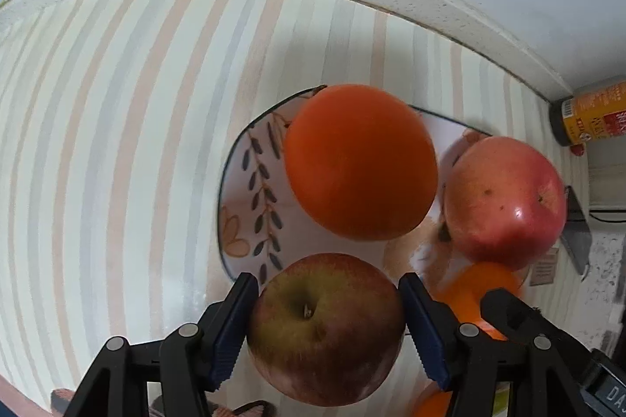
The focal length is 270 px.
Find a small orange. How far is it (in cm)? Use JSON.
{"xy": [359, 155], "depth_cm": 10.8}
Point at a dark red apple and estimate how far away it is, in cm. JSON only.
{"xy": [328, 322], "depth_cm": 7.9}
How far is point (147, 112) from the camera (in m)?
0.149
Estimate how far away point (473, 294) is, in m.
0.125
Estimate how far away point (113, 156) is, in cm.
14.2
